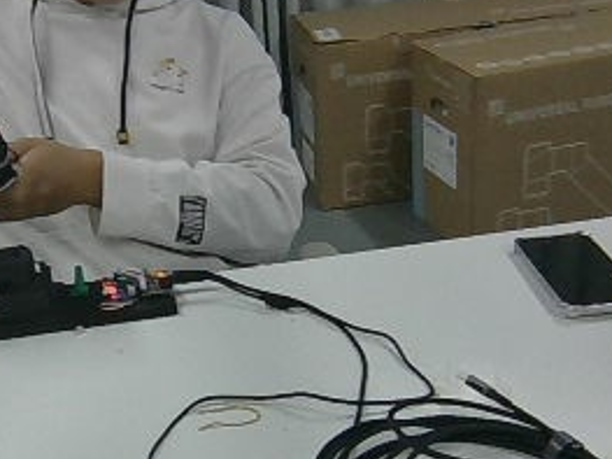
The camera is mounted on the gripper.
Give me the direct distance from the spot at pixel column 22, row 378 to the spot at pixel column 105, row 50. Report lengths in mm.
574

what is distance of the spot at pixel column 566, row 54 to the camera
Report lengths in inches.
107.1

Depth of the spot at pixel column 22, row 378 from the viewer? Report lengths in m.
0.979

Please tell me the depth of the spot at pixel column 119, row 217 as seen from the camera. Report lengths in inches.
50.6

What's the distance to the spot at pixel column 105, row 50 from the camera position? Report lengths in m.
1.417

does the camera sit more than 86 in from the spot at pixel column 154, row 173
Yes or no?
No

